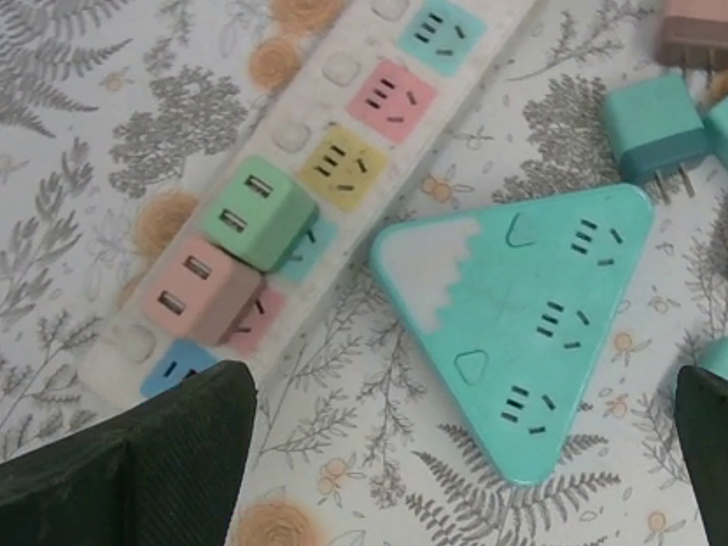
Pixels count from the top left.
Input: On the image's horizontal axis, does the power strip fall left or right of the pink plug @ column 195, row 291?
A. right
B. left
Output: A. right
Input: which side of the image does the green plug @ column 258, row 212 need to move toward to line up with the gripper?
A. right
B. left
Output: A. right
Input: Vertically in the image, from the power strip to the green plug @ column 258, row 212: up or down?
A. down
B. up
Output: A. down
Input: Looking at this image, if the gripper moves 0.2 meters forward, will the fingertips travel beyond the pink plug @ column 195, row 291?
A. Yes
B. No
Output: A. Yes
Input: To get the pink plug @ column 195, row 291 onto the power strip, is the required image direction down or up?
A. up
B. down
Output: A. up
